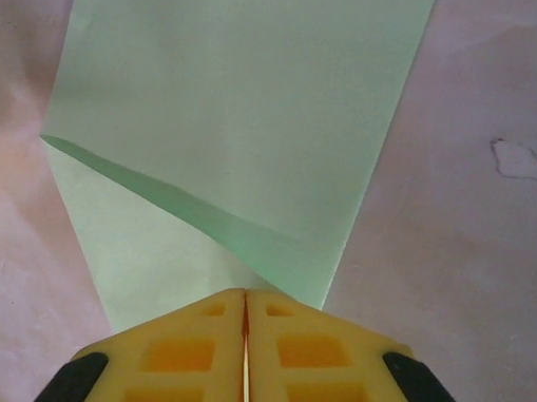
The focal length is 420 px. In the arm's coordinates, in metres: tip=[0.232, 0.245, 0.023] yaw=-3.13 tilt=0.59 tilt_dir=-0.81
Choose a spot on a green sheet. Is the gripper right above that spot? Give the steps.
Green sheet: at (246, 27)
Spot straight below the gripper: (270, 289)
Gap right in the image ≈ -0.006 m
Gap up in the image ≈ 0.067 m
Image right, in the arm's axes = (cos(yaw), sin(yaw)) = (cos(-3.13), sin(-3.13)) = (-1.000, -0.012)
Image up, in the arm's axes = (-sin(yaw), cos(yaw)) = (0.012, -1.000)
Move = gap right × image right + gap up × image up = -0.006 × (-1.000, -0.012) + 0.067 × (0.012, -1.000) = (0.007, -0.067) m
Target = tip + move = (0.232, 0.245) + (0.007, -0.067) = (0.239, 0.178) m
Length of the move = √(0.007² + (-0.067)²) = 0.067 m
Lined up (within 0.02 m)? 0.067 ≥ 0.02, so no
